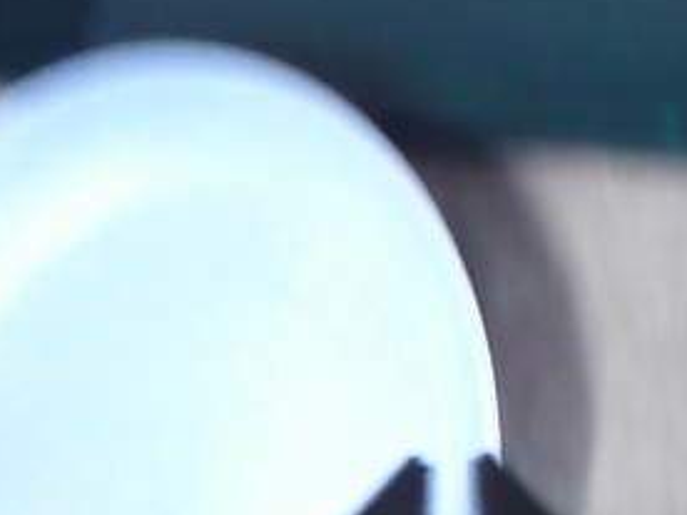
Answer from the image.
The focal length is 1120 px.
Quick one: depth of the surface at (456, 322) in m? Close to 0.236 meters.
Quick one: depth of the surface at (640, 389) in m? Close to 0.230 meters.
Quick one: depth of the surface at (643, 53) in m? Close to 0.240 meters.
